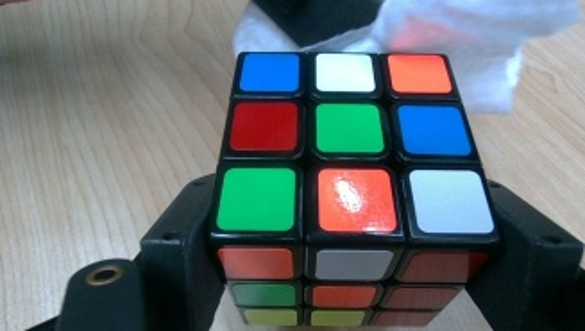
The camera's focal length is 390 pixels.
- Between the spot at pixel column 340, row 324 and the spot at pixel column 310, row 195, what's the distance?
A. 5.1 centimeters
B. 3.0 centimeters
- A.
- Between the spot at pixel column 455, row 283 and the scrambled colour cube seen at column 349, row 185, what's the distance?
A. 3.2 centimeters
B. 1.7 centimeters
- A.
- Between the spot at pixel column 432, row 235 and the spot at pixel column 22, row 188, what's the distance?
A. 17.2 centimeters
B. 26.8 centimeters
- A.
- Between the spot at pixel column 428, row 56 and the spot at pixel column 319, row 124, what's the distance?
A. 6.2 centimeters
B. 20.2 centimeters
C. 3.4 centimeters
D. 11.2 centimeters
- C.
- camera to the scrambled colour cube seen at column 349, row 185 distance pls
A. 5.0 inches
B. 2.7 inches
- B.
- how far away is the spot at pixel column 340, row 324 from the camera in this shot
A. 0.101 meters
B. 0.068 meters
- A.
